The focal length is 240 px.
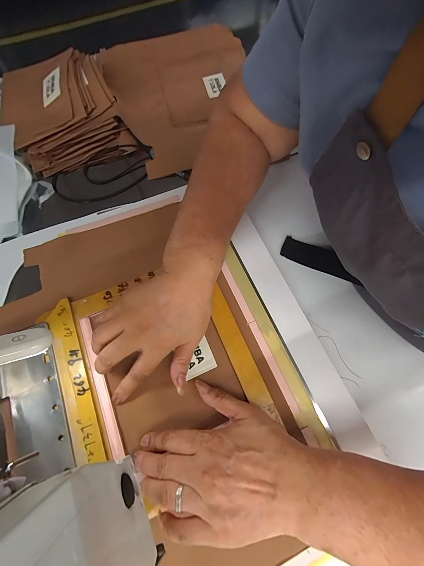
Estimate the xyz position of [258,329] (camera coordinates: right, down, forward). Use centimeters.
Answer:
(5.7, 5.7, 30.6)

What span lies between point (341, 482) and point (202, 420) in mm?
131

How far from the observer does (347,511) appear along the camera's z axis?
0.596ft

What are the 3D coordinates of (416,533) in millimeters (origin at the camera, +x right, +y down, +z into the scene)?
(131, 160, 168)

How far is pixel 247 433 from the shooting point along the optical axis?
0.759ft

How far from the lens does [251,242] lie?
0.353m

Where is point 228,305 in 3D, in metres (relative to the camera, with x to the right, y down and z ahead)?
(0.019, 0.027, 0.305)

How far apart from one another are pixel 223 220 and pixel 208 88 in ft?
1.186

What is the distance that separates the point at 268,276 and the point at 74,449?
0.975ft

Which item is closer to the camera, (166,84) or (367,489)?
(367,489)

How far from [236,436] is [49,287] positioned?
282mm

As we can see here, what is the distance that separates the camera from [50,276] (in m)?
0.315

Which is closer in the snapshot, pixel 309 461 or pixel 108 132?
pixel 309 461

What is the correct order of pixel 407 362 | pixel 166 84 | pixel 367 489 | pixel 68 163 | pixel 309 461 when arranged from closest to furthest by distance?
pixel 367 489 → pixel 309 461 → pixel 407 362 → pixel 68 163 → pixel 166 84

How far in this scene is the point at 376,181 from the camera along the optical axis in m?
0.185

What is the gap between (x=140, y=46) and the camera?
0.474 meters

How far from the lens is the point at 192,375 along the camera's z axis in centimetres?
28.7

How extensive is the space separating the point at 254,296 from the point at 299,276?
0.272 ft

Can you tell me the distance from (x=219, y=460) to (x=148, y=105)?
0.571m

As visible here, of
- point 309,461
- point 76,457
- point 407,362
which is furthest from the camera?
point 407,362

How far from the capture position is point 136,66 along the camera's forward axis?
46.2 centimetres

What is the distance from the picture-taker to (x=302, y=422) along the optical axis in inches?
10.87

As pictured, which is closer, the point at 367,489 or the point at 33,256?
the point at 367,489
